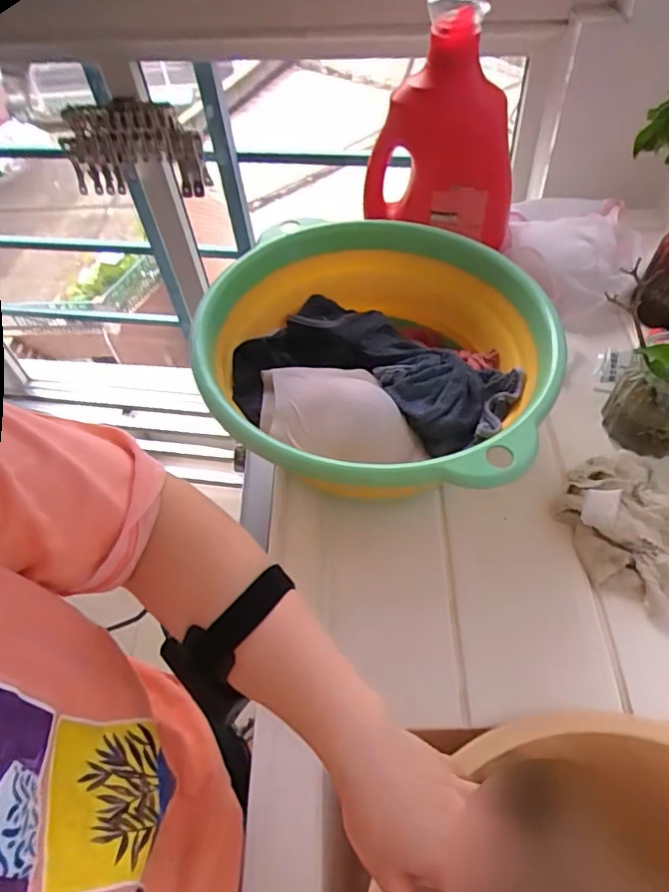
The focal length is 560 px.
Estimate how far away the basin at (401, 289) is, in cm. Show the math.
Endpoints: (191, 357), (566, 357)
Actual size ≈ 39.2 cm
Apparent size = 566 - 191 = 375 px
Depth = focal length · actual size / apparent size = 560 · 39.2 / 375 = 58.5 cm
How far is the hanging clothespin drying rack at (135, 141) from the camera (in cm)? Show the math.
Endpoints: (59, 144), (202, 147)
Actual size ≈ 28.6 cm
Apparent size = √((202 - 59)² + (147 - 144)²) = 143 px
Depth = focal length · actual size / apparent size = 560 · 28.6 / 143 = 112.0 cm
